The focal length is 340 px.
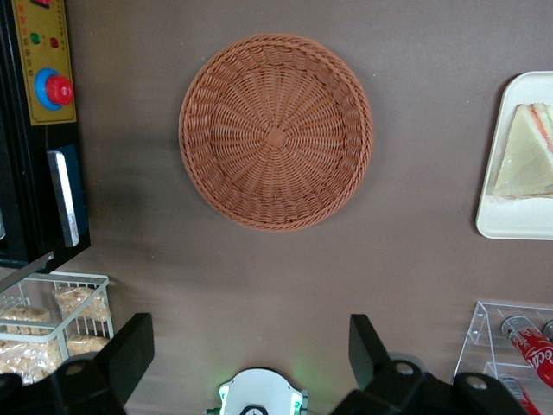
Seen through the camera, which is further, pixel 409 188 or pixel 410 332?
pixel 410 332

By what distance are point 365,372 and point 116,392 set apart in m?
0.088

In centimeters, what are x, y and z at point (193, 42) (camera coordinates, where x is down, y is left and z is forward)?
(-26.2, 13.1, 51.6)

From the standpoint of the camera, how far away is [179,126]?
514 millimetres

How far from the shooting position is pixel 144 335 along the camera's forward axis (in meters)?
0.141

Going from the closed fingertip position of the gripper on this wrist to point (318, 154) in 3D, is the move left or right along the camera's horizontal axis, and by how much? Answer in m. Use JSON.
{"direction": "right", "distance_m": 0.077}

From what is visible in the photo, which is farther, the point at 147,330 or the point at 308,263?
the point at 308,263

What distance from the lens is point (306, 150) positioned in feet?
1.795

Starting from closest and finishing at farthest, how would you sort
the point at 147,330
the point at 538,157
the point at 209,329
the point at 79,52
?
1. the point at 147,330
2. the point at 538,157
3. the point at 79,52
4. the point at 209,329

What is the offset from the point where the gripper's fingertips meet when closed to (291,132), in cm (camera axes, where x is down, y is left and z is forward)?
(-17.9, -3.3, 37.4)

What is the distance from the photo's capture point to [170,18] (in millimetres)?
508

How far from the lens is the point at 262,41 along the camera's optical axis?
457 millimetres

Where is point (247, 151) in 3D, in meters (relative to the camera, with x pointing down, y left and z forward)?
(-0.100, 0.052, 0.557)

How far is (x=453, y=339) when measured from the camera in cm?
66.3

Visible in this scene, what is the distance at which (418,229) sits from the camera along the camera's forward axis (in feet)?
1.934

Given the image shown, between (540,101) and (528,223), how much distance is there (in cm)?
19.8

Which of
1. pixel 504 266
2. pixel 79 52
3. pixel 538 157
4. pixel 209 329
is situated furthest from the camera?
pixel 209 329

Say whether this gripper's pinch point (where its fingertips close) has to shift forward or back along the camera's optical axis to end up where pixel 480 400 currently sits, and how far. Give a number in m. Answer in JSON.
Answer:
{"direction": "back", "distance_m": 0.074}

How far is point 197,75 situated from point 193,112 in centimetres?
5.7

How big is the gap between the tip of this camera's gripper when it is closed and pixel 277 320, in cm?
55.0

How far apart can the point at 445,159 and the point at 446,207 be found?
0.085 metres

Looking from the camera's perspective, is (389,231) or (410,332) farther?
(410,332)

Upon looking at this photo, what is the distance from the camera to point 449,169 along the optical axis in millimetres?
548

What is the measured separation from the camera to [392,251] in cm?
60.9

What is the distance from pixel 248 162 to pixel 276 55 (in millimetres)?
170

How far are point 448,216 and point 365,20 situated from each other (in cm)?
34.4

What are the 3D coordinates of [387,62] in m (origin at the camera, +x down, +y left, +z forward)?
(-0.224, -0.163, 0.501)
